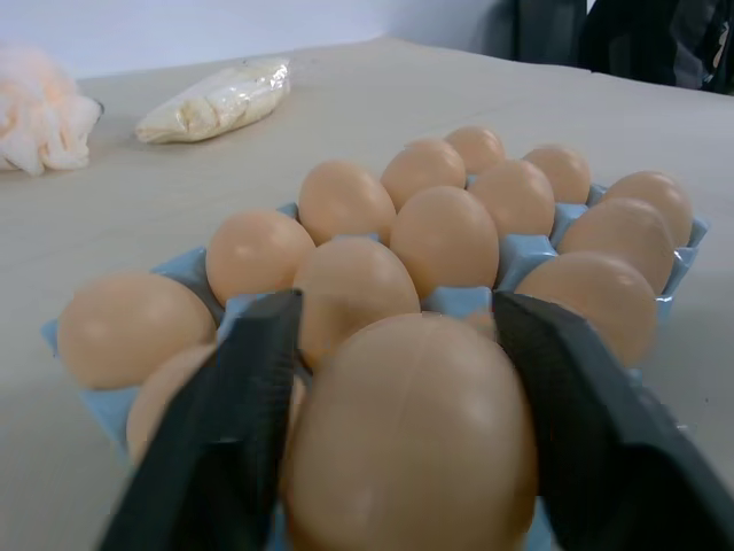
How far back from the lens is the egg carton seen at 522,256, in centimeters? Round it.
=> I'd estimate 16cm.
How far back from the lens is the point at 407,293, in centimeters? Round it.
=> I'd estimate 14cm.
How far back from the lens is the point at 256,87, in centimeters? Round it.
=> I'd estimate 40cm.
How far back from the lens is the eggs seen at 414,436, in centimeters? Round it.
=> I'd estimate 7cm.
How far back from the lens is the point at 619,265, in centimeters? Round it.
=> I'd estimate 14cm.
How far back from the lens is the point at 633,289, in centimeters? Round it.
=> I'd estimate 13cm.
